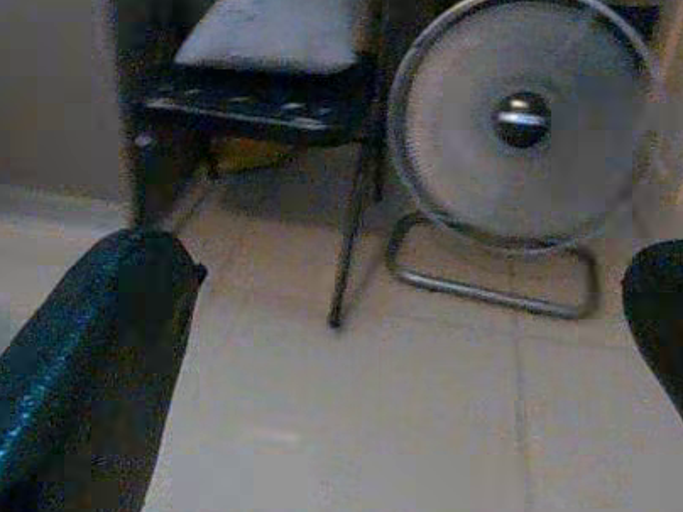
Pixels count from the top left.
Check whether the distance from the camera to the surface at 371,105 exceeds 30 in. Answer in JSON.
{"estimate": true}
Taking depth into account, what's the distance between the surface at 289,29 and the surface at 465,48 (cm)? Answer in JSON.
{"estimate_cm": 29.9}
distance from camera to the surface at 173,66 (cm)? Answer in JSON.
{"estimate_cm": 107.8}
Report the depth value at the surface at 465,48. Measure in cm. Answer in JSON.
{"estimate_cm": 111.8}
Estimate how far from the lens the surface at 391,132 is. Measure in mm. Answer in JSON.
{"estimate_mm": 1150}
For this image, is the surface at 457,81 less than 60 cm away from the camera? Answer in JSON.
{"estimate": false}
